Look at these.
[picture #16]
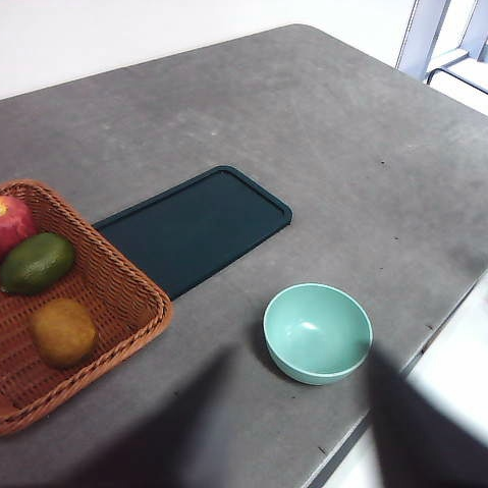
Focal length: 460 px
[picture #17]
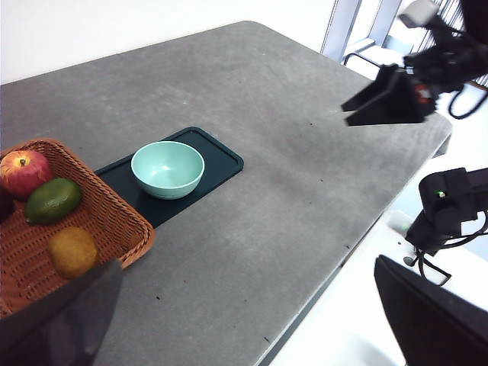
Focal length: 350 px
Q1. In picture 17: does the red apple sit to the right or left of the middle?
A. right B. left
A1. B. left

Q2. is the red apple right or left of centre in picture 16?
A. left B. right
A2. A. left

